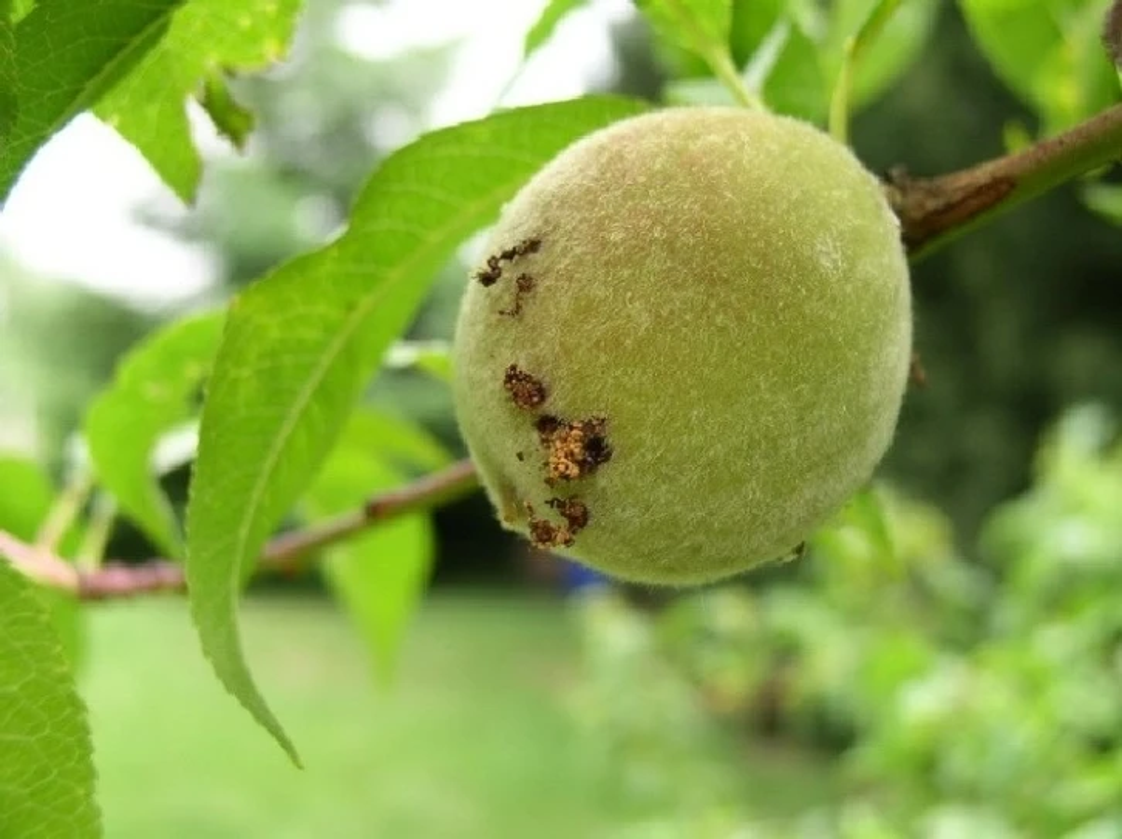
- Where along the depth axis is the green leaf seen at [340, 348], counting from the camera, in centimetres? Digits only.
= 19.8
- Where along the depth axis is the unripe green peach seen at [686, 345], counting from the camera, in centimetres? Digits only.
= 16.2
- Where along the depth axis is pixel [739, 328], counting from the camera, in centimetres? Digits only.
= 16.3
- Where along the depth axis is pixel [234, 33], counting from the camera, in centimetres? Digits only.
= 18.4
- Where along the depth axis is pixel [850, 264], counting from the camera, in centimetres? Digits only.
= 16.9
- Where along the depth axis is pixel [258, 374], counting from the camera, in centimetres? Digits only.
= 19.1
